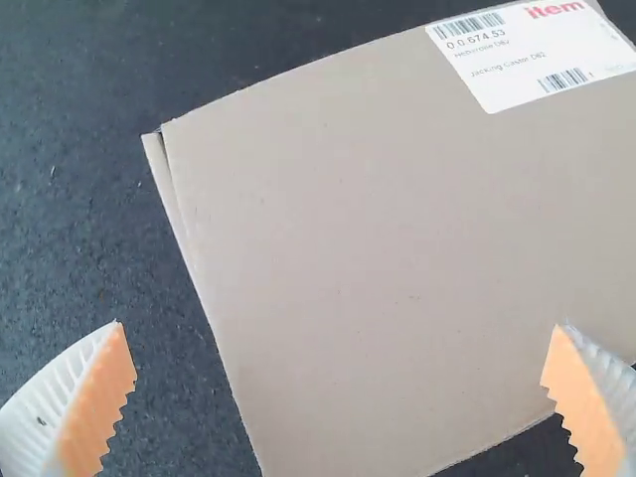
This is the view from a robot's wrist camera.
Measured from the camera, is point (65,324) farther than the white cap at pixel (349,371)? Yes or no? not in the image
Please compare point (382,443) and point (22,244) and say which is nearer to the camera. point (382,443)
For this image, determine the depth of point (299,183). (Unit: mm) 160 mm
